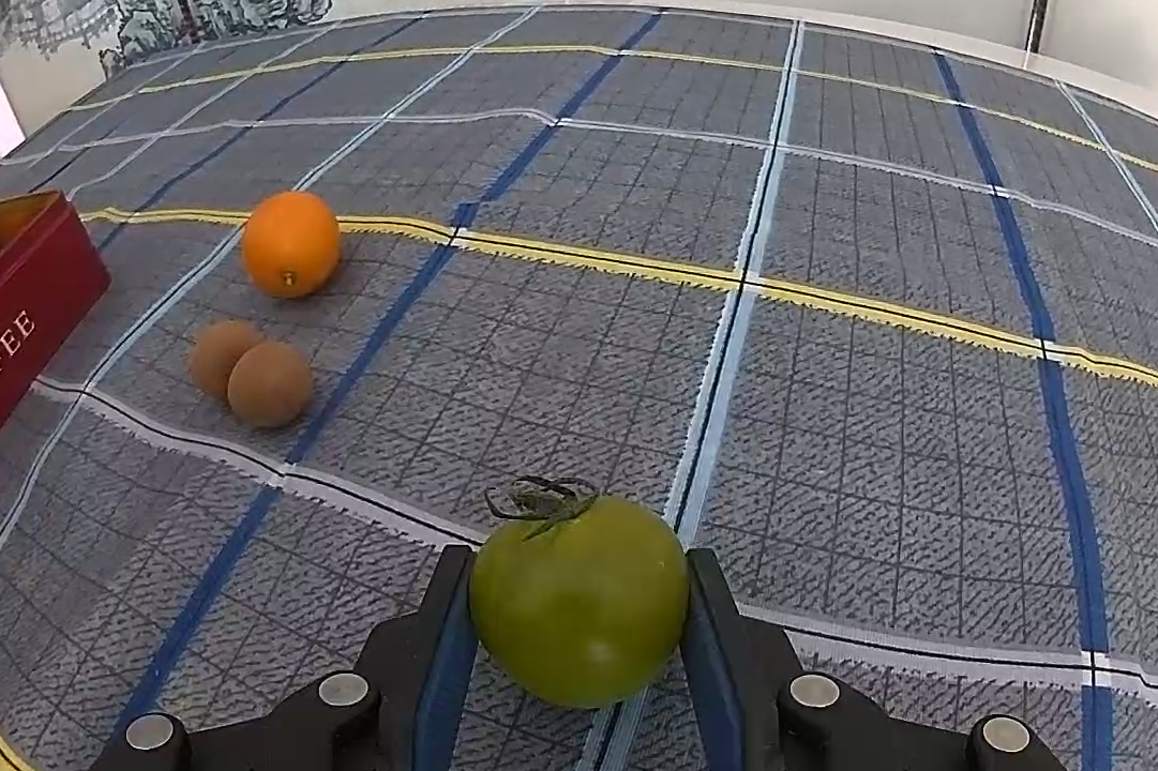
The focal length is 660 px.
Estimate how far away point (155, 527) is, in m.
0.155
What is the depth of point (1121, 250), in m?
0.210
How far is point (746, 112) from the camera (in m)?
0.297
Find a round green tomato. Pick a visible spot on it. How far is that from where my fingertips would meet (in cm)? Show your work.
Where the fingertips would meet: at (578, 573), depth ≈ 12.9 cm
Round green tomato: at (577, 596), depth ≈ 9.9 cm
Forward = object depth − fingertip depth = 9.9 − 12.9 = -3.0 cm
Right of the fingertips ≈ 0.0 cm
Down from the fingertips ≈ -0.5 cm
Straight-line distance = √(forward² + right² + down²) = √((-3.0)² + 0.0² + (-0.5)²) = 3.0 cm
